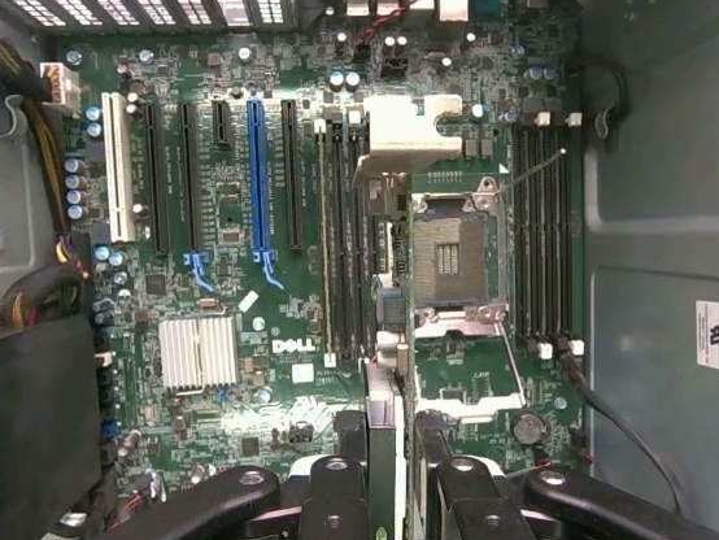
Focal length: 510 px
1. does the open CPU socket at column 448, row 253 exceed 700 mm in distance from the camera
no
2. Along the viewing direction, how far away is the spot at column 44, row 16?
274 mm
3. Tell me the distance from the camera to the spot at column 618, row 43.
287 mm
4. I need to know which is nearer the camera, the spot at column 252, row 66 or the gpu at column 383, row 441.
the gpu at column 383, row 441
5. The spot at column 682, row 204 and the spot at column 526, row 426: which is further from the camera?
the spot at column 526, row 426
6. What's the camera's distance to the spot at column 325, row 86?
313 mm
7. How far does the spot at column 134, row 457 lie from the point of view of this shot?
318 mm
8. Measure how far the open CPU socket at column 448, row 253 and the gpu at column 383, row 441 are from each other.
207 mm
